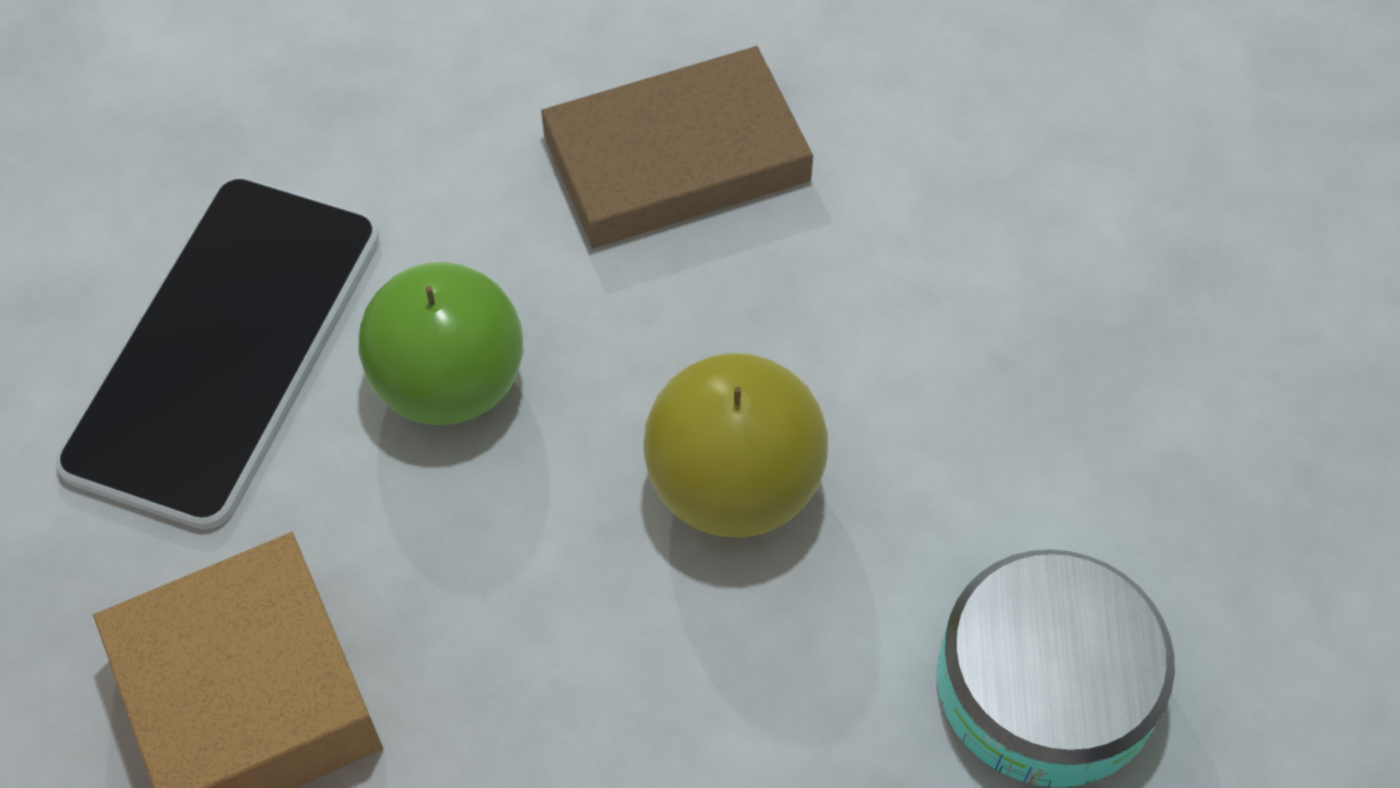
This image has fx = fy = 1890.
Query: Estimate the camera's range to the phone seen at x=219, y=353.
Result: I'd estimate 31.1 inches.
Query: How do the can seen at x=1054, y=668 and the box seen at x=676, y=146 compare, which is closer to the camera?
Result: The can, it seems.
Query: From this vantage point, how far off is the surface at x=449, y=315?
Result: Depth: 29.1 inches.
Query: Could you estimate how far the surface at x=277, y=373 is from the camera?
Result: It's roughly 30.9 inches from the lens.
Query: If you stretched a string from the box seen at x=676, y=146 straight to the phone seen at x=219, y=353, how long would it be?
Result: Approximately 8.5 inches.
